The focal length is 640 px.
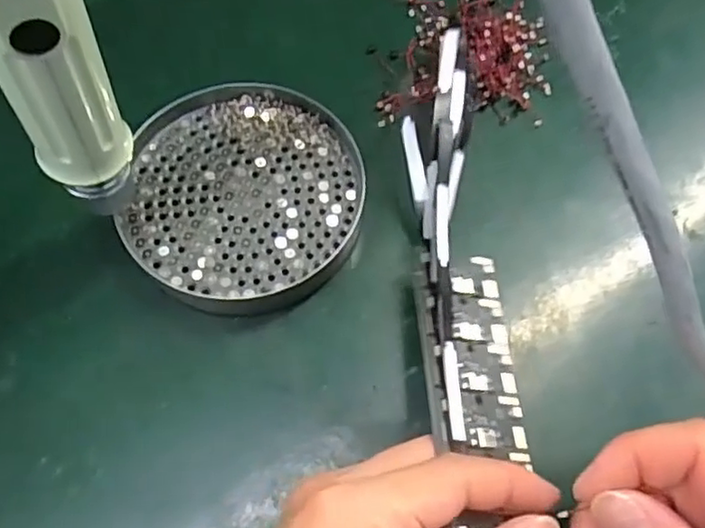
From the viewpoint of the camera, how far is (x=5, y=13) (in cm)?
16.1

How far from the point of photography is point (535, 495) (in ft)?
0.699

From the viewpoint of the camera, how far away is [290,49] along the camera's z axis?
0.358 m

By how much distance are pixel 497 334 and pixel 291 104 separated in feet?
0.499

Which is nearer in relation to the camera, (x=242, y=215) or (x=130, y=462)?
(x=130, y=462)

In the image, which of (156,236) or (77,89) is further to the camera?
(156,236)

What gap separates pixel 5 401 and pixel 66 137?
0.126 metres

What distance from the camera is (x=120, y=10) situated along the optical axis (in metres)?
0.383

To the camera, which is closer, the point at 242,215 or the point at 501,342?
the point at 501,342

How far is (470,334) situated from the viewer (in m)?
0.260

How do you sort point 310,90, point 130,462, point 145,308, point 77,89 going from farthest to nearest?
point 310,90 → point 145,308 → point 130,462 → point 77,89

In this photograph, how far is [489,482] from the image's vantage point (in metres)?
0.209

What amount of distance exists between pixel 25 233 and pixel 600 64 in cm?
28.7

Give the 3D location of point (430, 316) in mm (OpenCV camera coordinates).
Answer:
(32, 22, 260)

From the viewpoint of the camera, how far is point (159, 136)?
1.026 feet

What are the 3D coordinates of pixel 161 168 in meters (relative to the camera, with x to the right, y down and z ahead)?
(-0.092, -0.046, 0.306)

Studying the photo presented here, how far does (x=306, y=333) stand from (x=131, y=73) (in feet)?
0.581

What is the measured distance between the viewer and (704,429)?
0.630ft

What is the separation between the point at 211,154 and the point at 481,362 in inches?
6.40

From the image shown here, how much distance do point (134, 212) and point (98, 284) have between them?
0.039 m

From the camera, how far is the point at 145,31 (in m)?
0.371

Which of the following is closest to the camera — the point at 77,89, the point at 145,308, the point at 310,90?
the point at 77,89

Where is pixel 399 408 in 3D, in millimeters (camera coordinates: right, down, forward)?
(20, 62, 272)
